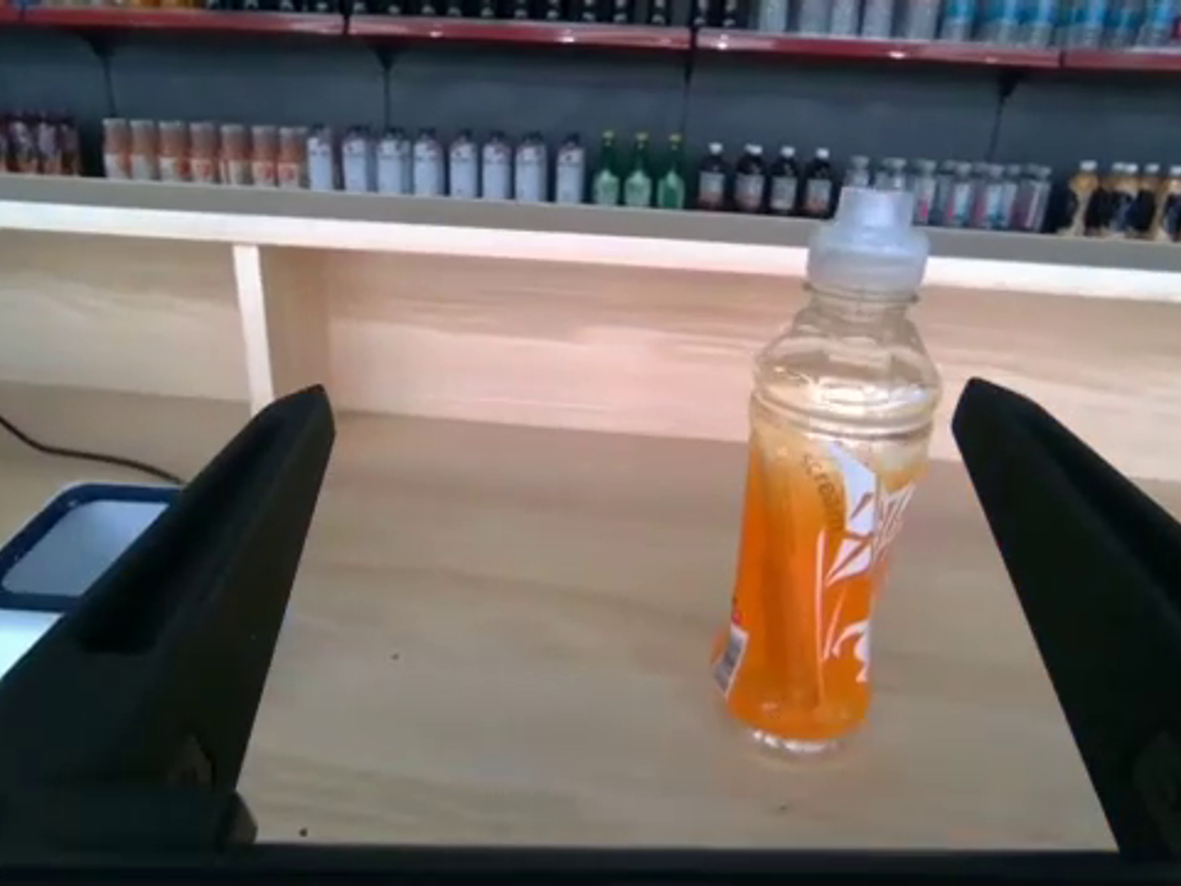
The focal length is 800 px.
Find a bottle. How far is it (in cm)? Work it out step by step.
Position in the image: (847, 385)
Edge pixels: (792, 752), (875, 190)
Size in pixels = √((875 − 792)² + (752 − 190)²) = 568 px
Physical size ≈ 21.4 cm
Depth = focal length × physical size / size in pixels = 800 × 21.4 / 568 = 30.1 cm
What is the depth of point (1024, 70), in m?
1.719
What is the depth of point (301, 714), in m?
0.314
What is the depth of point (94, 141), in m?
2.055
